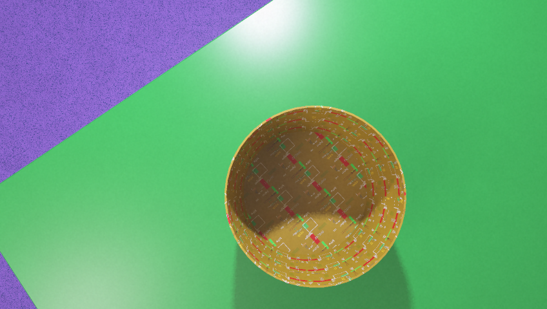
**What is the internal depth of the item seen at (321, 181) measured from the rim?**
0.16m.

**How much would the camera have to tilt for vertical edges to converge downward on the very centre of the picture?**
4°.

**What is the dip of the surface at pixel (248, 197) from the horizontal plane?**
1°.

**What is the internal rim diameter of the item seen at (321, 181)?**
0.19m.

